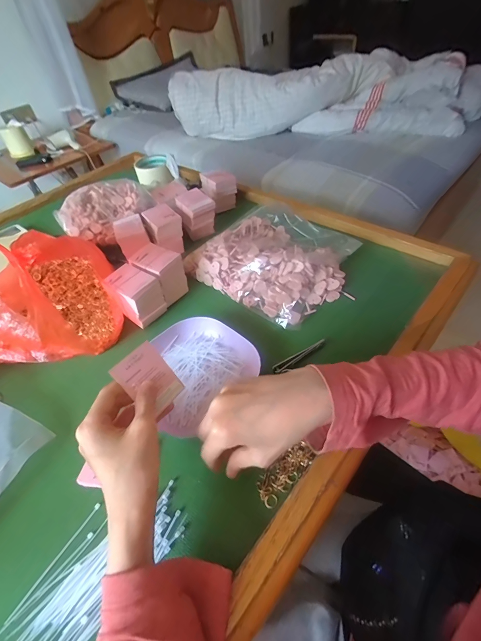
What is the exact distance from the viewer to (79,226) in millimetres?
533

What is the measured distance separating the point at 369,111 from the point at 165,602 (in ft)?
4.870

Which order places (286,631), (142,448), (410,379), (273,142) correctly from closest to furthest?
(142,448) → (410,379) → (286,631) → (273,142)

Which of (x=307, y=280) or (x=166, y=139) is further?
(x=166, y=139)

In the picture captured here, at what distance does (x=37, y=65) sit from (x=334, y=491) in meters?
2.105

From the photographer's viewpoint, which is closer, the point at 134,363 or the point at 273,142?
the point at 134,363

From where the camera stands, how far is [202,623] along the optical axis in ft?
0.726

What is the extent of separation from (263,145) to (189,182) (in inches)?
26.50

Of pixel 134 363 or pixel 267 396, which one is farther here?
pixel 134 363

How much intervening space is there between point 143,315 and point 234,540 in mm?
287

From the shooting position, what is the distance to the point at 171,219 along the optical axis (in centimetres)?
52.8

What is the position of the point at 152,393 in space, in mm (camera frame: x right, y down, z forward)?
(-83, 69, 296)

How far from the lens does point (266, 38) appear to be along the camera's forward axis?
6.644 ft

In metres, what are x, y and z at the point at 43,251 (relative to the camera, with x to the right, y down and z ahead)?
(-0.207, -0.072, 0.330)

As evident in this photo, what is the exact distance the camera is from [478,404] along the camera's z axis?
0.294m

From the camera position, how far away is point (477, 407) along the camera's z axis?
29.5 centimetres

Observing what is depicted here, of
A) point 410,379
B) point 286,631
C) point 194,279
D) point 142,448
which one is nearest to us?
point 142,448

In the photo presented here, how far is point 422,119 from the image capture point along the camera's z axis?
3.711 feet

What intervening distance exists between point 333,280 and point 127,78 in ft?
5.815

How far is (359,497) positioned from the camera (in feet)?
1.589

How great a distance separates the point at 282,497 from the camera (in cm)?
29.7

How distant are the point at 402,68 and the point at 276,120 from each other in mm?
525

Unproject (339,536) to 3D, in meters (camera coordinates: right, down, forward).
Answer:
(0.126, 0.275, 0.401)
